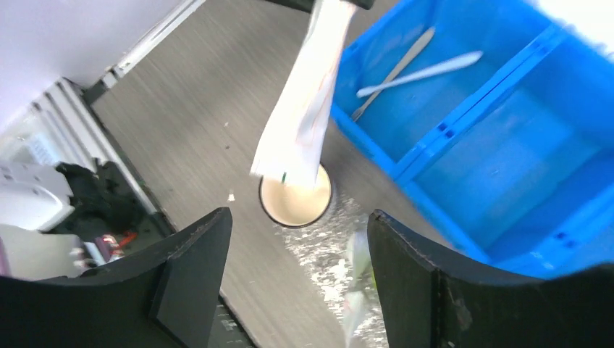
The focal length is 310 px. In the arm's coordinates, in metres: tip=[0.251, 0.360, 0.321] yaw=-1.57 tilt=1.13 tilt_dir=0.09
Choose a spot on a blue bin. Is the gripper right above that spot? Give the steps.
Blue bin: at (493, 27)
Spot straight below the gripper: (339, 242)
Error right in the image ≈ 0.208 m
Error up in the image ≈ 0.262 m
Image right, in the arm's axes = (cos(yaw), sin(yaw)) = (cos(-1.57), sin(-1.57)) = (0.001, -1.000)
Image up, in the arm's axes = (-sin(yaw), cos(yaw)) = (1.000, 0.001)
Move = error right * image right + error up * image up = 0.208 * (0.001, -1.000) + 0.262 * (1.000, 0.001) = (0.262, -0.208) m
Target = tip + move = (0.251, 0.360) + (0.262, -0.208) = (0.513, 0.152) m
Length of the move = sqrt(0.262^2 + (-0.208)^2) = 0.335 m
Lined up (within 0.02 m)? 0.335 >= 0.02, so no
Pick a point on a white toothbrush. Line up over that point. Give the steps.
White toothbrush: at (465, 59)
Spot straight below the gripper: (339, 242)
Error right in the image ≈ 0.189 m
Error up in the image ≈ 0.250 m
Image right, in the arm's axes = (cos(yaw), sin(yaw)) = (cos(-1.57), sin(-1.57)) = (0.001, -1.000)
Image up, in the arm's axes = (-sin(yaw), cos(yaw)) = (1.000, 0.001)
Move = error right * image right + error up * image up = 0.189 * (0.001, -1.000) + 0.250 * (1.000, 0.001) = (0.250, -0.189) m
Target = tip + move = (0.251, 0.360) + (0.250, -0.189) = (0.501, 0.171) m
Length of the move = sqrt(0.250^2 + (-0.189)^2) = 0.313 m
Lined up before the move (within 0.02 m)? 0.313 >= 0.02, so no
